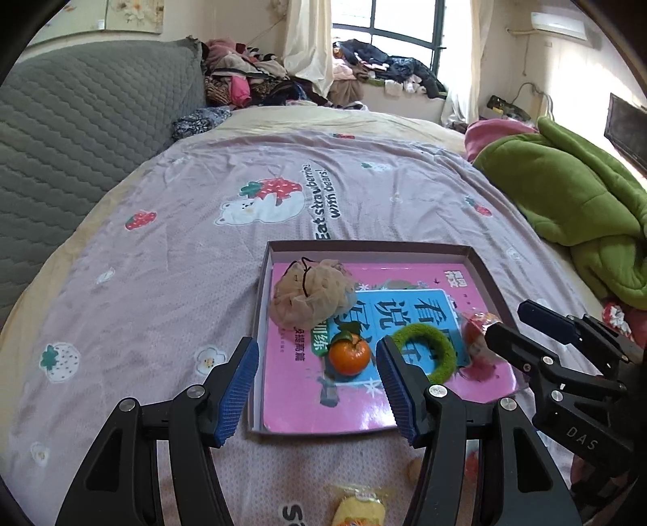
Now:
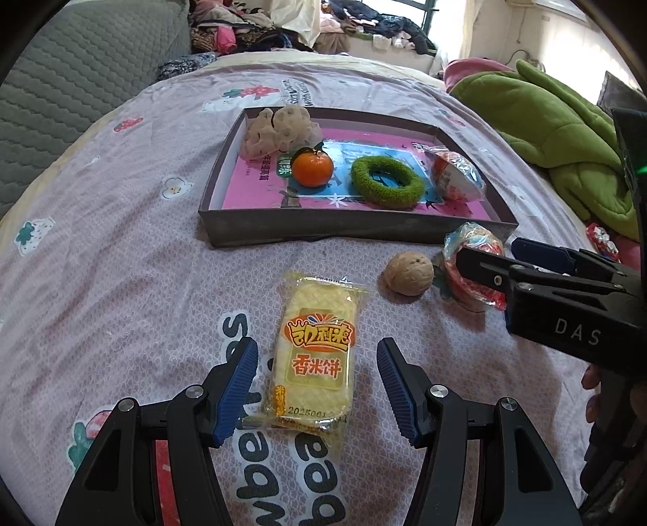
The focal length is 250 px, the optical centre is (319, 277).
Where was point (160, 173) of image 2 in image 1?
[187, 331]
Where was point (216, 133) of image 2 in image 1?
[239, 265]
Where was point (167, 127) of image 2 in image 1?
[184, 243]
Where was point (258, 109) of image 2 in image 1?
[284, 242]
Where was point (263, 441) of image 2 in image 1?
out of view
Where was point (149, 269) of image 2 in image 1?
hidden
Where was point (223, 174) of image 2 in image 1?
[259, 358]
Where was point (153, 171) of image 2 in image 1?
[178, 326]
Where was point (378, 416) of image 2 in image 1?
out of view
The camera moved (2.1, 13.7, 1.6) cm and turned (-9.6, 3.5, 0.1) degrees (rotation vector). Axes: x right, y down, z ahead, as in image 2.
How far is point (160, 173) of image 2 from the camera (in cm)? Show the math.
In image 1: (187, 331)
Lens distortion: too large to triangulate
Estimated depth ≈ 22.2 cm
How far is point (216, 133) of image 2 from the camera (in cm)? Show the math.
In image 1: (239, 265)
Lens distortion: too large to triangulate
Estimated depth ≈ 28.0 cm
